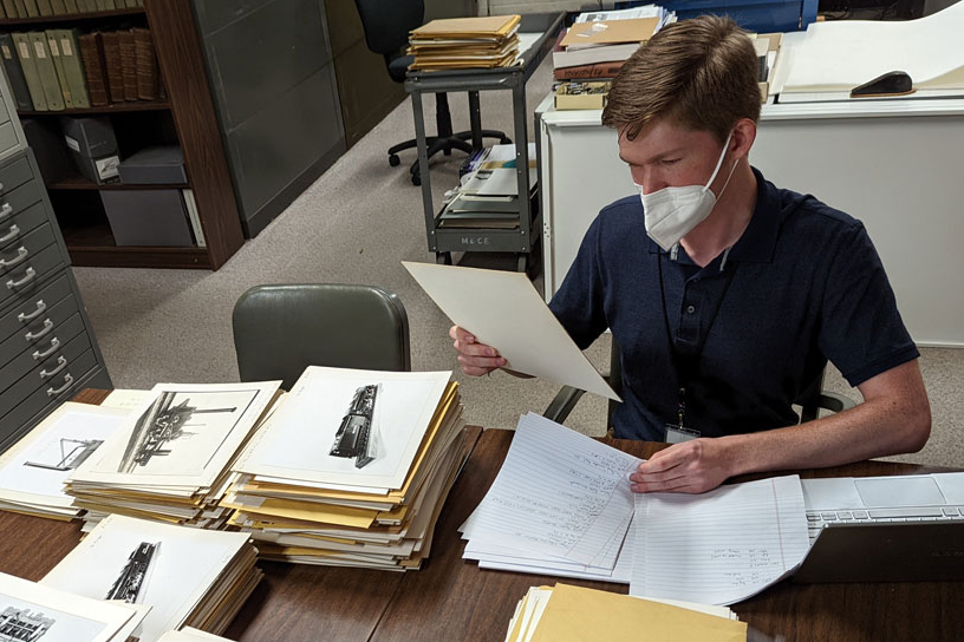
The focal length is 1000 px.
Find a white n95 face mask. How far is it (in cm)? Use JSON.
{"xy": [681, 207], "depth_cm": 132.3}
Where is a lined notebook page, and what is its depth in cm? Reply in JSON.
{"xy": [717, 541], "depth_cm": 114.0}
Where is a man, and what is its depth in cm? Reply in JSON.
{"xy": [728, 285], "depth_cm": 137.0}
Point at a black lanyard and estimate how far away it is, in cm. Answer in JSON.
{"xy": [688, 360], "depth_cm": 143.6}
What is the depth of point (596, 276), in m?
1.505
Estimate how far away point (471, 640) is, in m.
1.084
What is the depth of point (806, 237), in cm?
131.9
